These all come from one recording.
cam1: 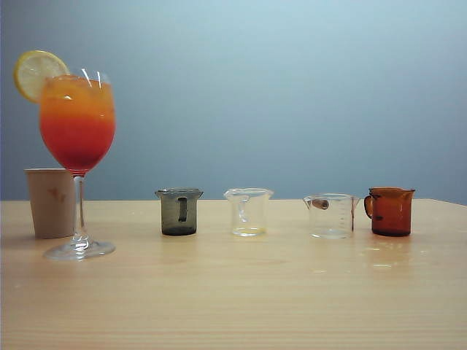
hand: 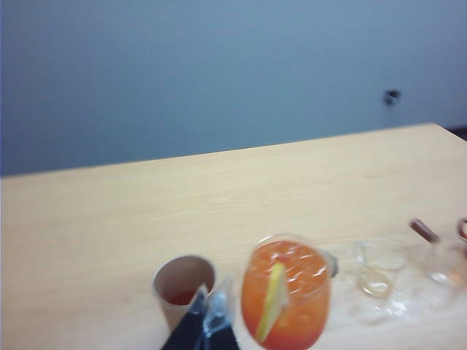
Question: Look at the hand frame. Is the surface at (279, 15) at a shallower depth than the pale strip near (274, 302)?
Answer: No

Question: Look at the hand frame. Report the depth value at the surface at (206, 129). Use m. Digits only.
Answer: 1.89

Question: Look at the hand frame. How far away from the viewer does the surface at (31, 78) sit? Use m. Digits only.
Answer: 1.53

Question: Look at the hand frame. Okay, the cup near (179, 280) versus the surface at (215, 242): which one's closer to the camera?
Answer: cup near (179, 280)

